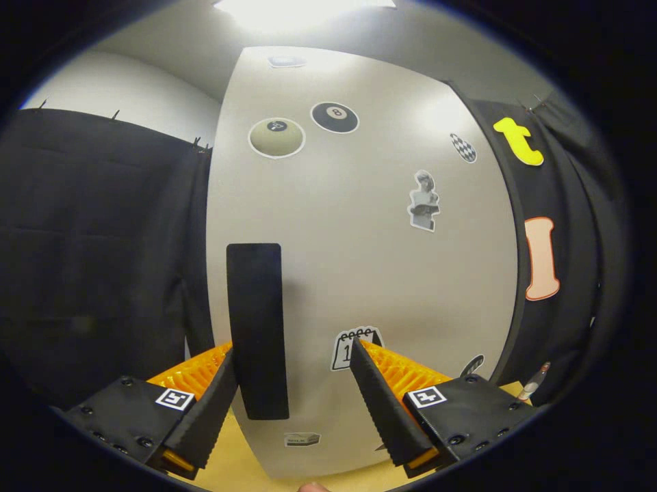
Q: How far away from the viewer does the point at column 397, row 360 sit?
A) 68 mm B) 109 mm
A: B
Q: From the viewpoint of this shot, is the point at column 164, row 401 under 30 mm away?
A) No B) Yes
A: A
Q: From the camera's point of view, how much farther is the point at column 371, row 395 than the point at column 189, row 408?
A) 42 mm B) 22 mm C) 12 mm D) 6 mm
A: A
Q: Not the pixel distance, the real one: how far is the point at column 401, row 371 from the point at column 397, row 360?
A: 12 mm
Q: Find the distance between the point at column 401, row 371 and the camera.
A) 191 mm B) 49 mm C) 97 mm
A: C
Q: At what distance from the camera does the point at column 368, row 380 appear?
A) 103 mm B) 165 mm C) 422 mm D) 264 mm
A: A
